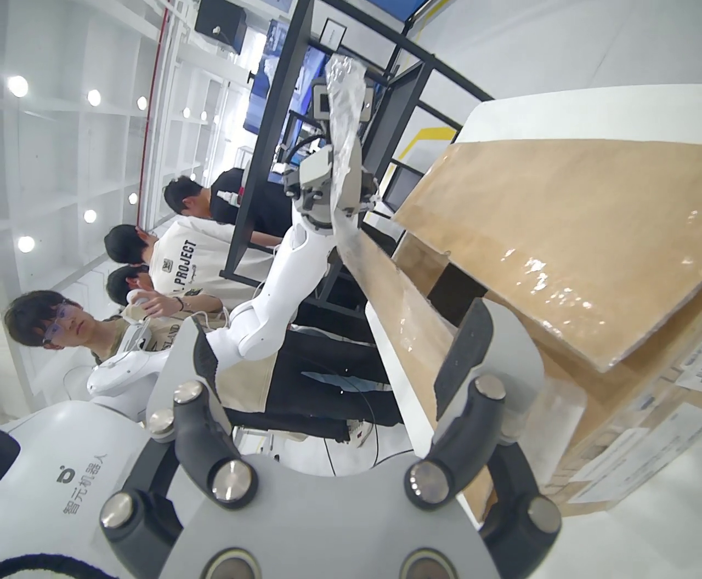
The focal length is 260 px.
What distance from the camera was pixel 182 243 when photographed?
1.091 m

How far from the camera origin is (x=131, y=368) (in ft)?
1.614

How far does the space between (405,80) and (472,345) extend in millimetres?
929

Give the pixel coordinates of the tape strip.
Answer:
(343,137)

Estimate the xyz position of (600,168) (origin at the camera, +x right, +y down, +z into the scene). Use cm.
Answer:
(16.4, -7.9, 15.1)

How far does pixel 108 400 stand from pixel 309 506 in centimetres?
59.0

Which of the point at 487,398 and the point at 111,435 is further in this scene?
the point at 111,435

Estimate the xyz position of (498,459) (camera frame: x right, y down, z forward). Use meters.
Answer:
(0.046, 0.049, 0.075)

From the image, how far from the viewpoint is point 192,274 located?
1.101 metres

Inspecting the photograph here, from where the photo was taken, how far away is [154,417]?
0.076 metres

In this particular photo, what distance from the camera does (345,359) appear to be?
1083 mm

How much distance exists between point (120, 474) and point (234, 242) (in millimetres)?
595

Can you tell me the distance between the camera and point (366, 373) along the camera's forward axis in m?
1.124

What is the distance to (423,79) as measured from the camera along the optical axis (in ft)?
2.095

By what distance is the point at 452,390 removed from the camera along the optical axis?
0.272 feet

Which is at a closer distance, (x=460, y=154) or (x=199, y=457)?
(x=199, y=457)

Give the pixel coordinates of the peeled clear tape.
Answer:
(343, 108)

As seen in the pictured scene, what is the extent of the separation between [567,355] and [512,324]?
10.1 centimetres

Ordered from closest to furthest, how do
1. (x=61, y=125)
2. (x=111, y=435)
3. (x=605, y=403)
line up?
(x=605, y=403), (x=111, y=435), (x=61, y=125)
